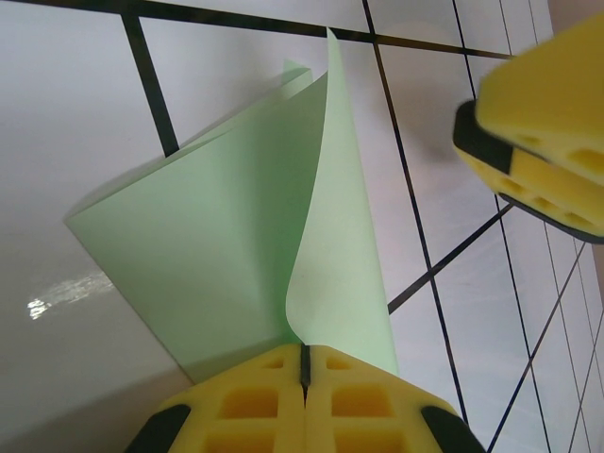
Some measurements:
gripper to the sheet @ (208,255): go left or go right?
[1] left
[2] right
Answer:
1
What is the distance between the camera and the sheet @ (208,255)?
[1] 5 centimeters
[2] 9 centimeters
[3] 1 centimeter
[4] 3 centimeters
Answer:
2
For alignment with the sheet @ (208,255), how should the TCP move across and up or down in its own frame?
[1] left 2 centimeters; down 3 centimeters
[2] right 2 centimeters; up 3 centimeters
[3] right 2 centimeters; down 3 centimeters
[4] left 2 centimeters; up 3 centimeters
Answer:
4
